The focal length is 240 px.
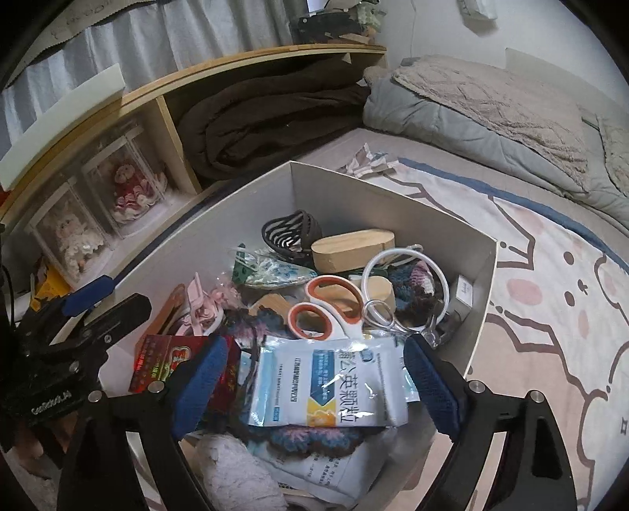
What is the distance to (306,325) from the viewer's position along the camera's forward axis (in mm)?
189

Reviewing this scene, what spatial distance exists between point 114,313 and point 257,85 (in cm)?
50.1

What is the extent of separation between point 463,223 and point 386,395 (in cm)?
16.6

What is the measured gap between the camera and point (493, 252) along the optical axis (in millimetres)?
177

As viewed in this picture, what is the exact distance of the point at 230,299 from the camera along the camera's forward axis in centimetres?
23.0

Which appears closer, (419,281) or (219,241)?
(419,281)

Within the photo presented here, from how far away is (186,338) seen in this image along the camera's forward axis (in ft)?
0.526

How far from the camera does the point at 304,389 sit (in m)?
0.141

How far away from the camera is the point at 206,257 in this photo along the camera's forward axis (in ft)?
0.820

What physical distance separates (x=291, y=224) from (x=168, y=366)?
0.616 ft

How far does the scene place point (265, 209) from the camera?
29.4 cm

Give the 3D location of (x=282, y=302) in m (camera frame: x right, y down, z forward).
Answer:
(-0.032, 0.029, 0.221)

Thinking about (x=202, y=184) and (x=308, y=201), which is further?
(x=202, y=184)

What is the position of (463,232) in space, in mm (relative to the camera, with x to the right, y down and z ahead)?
(140, -37, 200)

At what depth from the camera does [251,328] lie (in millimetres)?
184

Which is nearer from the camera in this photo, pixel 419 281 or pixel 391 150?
pixel 419 281

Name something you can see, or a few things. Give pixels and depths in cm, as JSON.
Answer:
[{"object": "scissors", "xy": [326, 311], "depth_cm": 18.9}, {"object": "crocheted yarn", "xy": [311, 438], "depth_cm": 12.4}, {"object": "white-and-blue sachet", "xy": [330, 385], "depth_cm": 14.1}, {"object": "white box", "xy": [392, 204], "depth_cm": 23.9}]

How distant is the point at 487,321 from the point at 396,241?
0.149 meters
